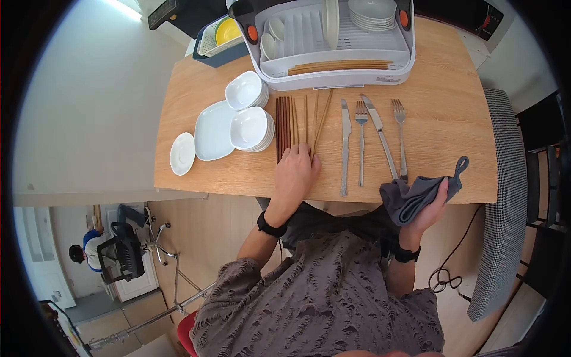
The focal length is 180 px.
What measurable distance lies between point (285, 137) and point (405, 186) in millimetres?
295

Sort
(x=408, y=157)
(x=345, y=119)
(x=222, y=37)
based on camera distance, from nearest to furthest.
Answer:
1. (x=408, y=157)
2. (x=345, y=119)
3. (x=222, y=37)

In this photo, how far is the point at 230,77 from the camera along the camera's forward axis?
0.533 metres

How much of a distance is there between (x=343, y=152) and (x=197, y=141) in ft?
1.377

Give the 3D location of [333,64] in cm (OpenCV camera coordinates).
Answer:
(9.9, -28.0, 36.3)

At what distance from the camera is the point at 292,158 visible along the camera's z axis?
35.3 centimetres

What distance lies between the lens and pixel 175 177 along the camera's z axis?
564 millimetres

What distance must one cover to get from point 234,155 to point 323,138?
0.794ft

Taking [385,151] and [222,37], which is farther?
[222,37]

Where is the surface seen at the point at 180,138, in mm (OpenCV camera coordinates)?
(-384, -148, 531)

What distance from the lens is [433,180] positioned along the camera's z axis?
252 mm

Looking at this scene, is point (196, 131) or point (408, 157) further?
point (196, 131)

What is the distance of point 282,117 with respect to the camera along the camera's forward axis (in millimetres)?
443

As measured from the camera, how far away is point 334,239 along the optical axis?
0.454 metres

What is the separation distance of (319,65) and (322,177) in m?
0.273

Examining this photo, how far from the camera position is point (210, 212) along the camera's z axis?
5.076 feet

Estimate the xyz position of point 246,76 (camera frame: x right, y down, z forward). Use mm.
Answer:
(-117, -267, 400)

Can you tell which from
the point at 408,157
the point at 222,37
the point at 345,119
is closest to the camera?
the point at 408,157

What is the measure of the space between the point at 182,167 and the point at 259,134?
330 millimetres

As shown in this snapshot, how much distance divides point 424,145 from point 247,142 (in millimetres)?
413

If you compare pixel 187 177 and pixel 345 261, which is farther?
pixel 187 177

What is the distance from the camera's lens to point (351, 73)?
1.104ft

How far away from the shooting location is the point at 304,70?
381 mm
